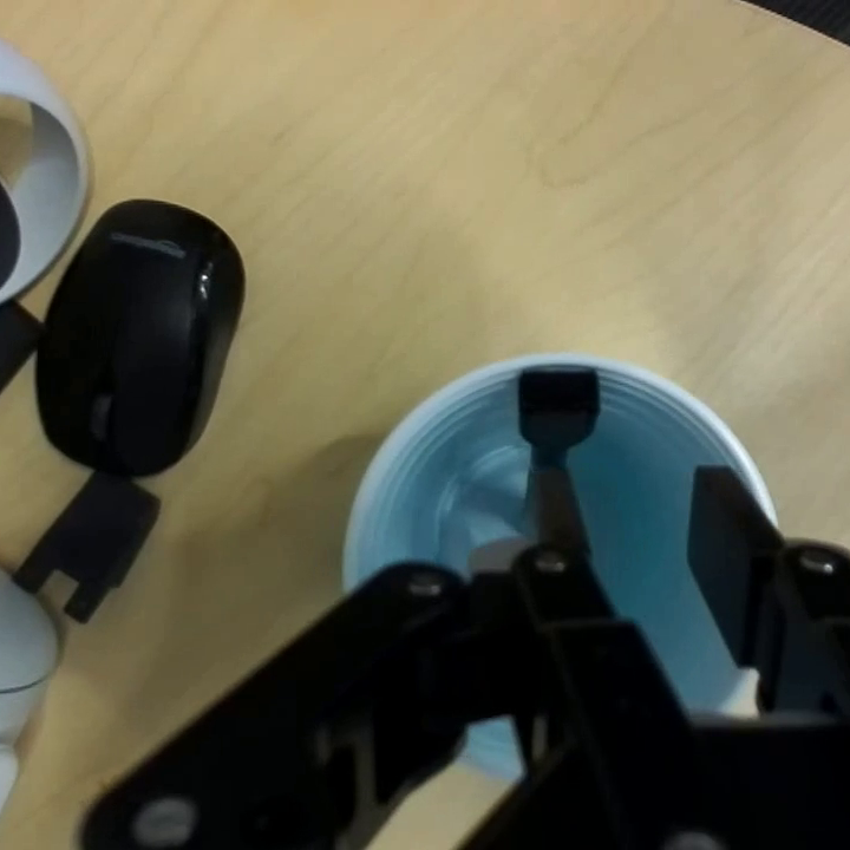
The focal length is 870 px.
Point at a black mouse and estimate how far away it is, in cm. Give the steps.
Position in the image: (143, 311)
Edge pixels: (98, 469), (174, 206)
Size in pixels = sqrt((174 - 98)^2 + (469 - 206)^2) = 274 px
Real size ≈ 9.4 cm
Distance = focal length * real size / size in pixels = 870 * 9.4 / 274 = 29.8 cm
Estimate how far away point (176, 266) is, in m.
0.287
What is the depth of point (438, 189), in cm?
32.0
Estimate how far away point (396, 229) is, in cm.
32.0
